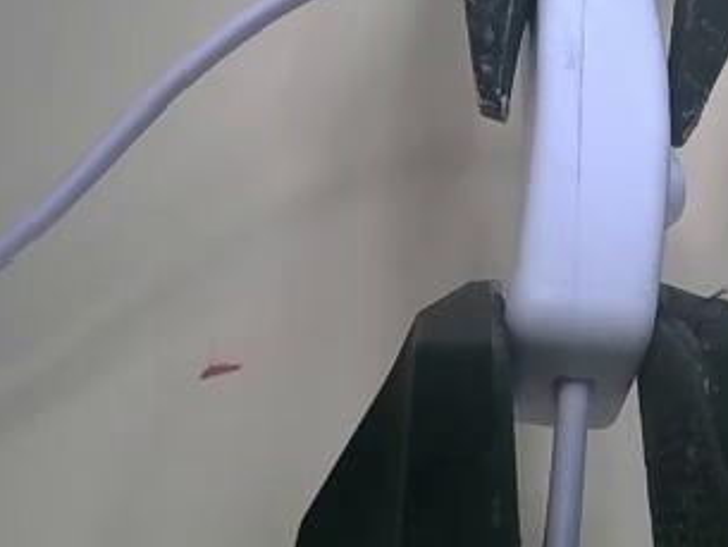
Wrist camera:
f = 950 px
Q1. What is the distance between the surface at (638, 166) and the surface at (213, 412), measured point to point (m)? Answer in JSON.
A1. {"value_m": 0.109}

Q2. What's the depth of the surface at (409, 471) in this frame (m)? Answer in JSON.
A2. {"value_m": 0.069}

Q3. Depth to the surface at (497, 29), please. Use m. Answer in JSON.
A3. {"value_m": 0.108}

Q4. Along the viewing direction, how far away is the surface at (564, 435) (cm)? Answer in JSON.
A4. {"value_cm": 8.9}

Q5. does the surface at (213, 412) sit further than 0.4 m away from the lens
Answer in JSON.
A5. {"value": false}

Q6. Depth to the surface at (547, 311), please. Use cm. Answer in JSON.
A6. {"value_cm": 8.0}

